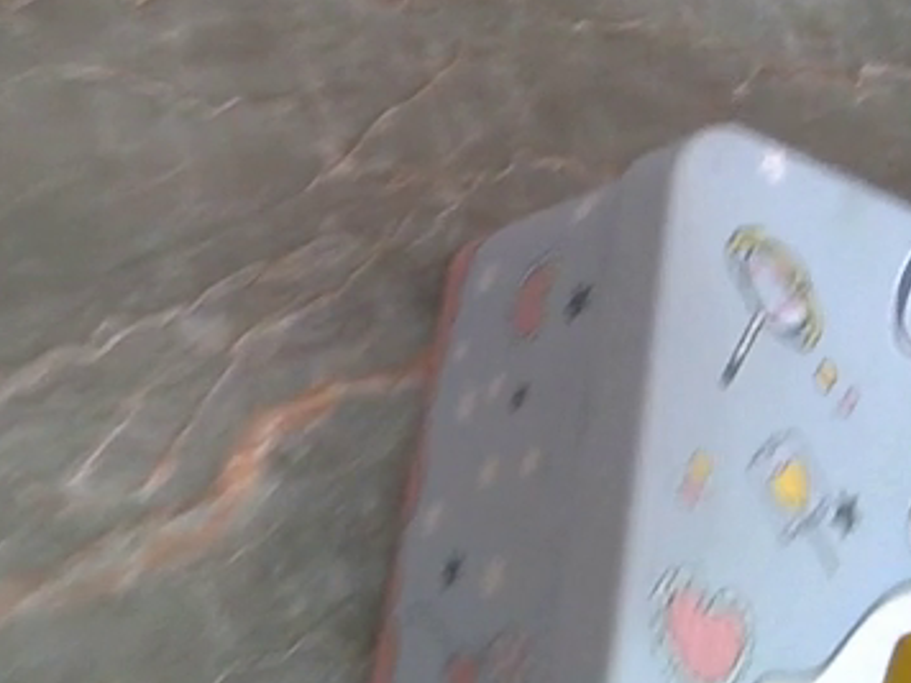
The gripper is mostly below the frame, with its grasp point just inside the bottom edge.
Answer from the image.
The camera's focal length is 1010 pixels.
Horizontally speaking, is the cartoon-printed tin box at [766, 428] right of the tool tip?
yes
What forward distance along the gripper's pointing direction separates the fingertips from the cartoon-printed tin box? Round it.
~6 centimetres
